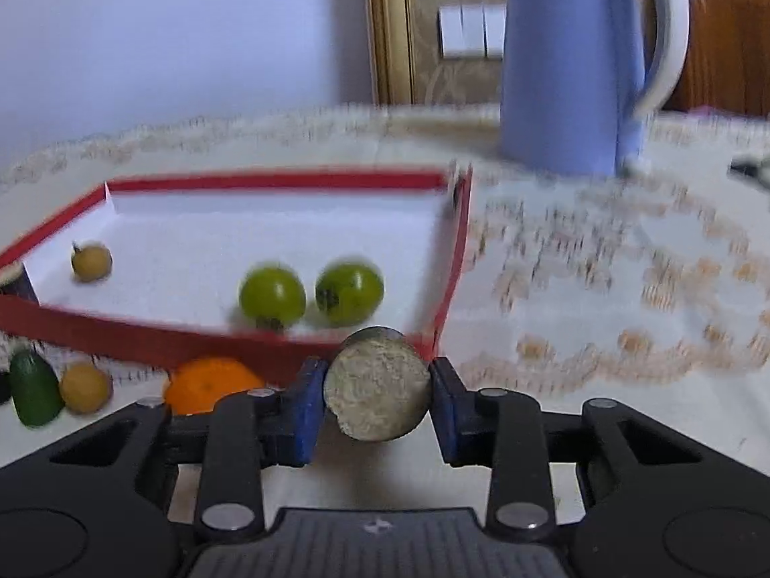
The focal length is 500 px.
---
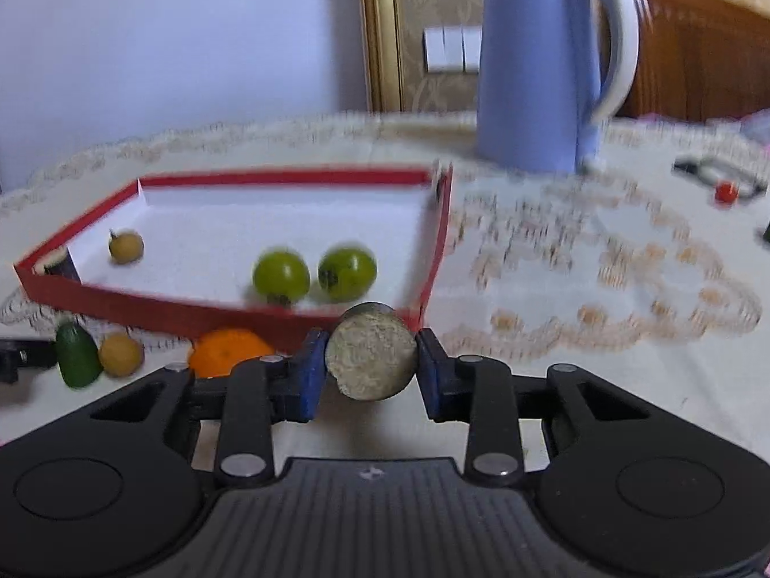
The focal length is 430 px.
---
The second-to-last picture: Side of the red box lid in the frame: left.
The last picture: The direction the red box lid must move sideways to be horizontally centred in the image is right.
